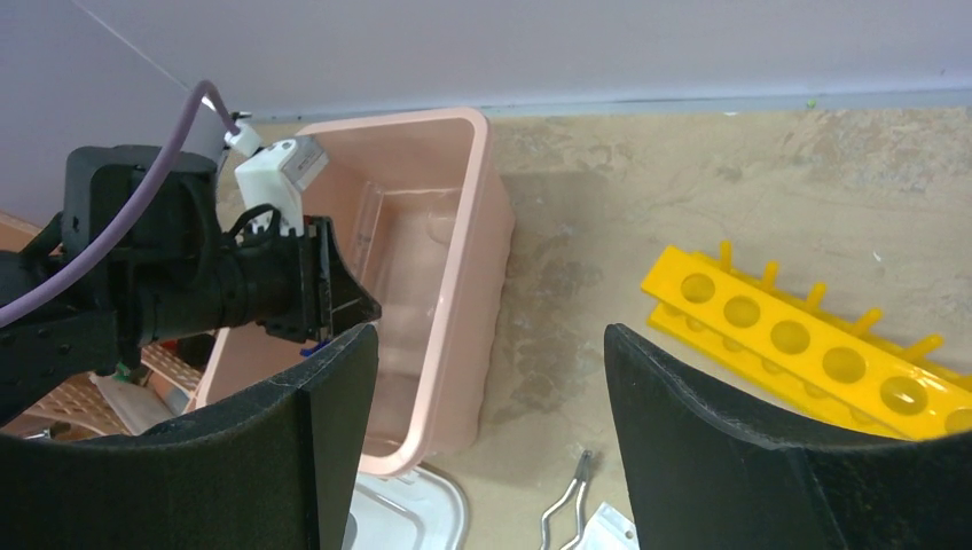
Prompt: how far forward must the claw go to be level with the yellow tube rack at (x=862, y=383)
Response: roughly 53 mm

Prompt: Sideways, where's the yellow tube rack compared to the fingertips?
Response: right 217 mm

